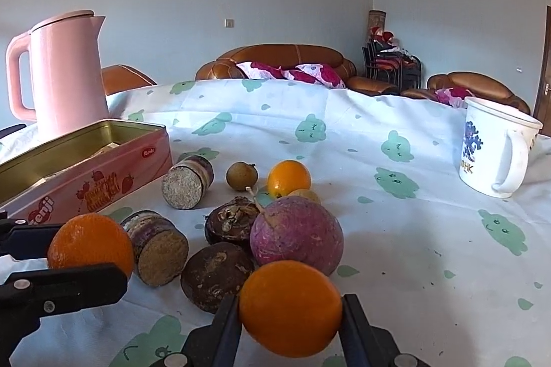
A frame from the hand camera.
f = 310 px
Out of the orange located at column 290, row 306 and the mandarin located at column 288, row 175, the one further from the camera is the mandarin.
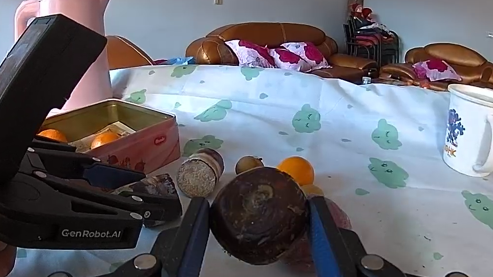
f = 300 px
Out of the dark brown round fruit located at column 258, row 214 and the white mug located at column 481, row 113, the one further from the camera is the white mug.
